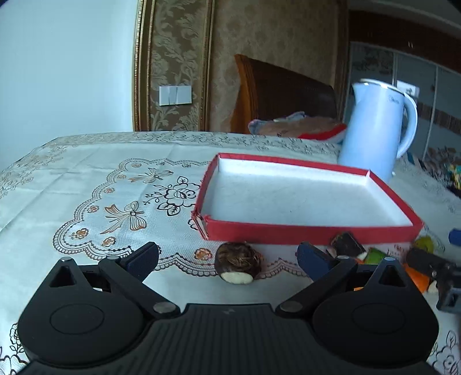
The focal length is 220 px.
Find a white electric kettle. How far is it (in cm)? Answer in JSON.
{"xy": [370, 145], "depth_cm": 39.6}
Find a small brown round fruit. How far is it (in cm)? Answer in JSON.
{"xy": [237, 263], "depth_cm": 17.7}
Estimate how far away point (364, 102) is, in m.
0.380
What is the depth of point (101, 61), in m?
0.641
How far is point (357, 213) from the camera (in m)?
0.293
